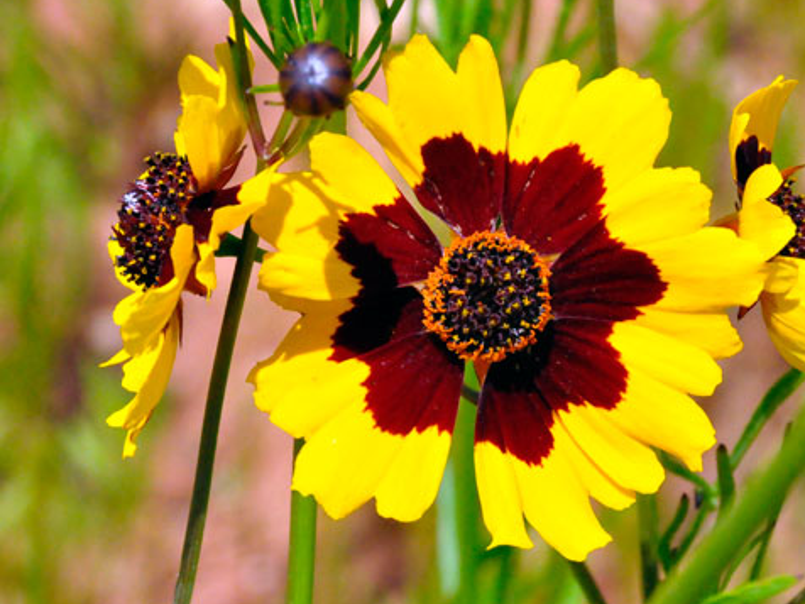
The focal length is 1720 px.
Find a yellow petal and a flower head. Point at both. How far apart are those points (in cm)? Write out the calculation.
Yellow petal: pixel (592, 120), depth ≈ 12.0 cm
Flower head: pixel (499, 300), depth ≈ 12.3 cm
Difference in the image plane ≈ 1.4 cm
Depth difference = 12.3 - 12.0 = 0.3 cm
Straight-line distance = √(difference in the image plane² + depth difference²) = √(1.4² + 0.3²) = 1.4 cm
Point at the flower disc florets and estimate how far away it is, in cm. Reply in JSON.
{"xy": [153, 219], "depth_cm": 12.4}
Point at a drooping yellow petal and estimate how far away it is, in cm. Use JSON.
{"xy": [208, 117], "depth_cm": 11.3}
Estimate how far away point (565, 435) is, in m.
0.121
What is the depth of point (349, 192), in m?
0.117
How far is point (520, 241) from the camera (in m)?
0.126
